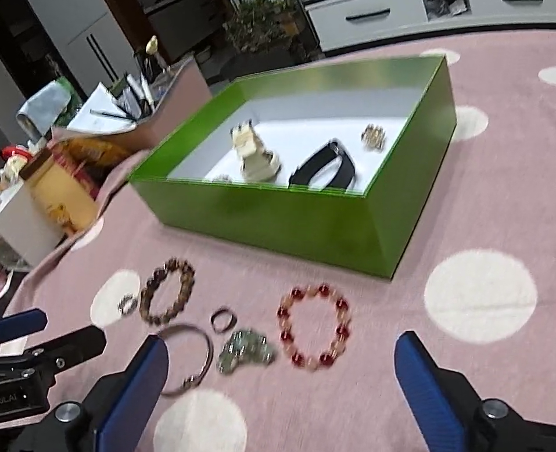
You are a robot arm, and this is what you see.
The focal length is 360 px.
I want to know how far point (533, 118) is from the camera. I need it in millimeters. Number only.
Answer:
278
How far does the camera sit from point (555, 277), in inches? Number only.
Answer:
6.7
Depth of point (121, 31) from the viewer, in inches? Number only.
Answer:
90.1
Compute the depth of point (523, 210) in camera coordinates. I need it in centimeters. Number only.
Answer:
21.5
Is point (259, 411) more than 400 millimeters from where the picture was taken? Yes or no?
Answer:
No.
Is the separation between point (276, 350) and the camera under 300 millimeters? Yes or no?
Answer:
Yes.
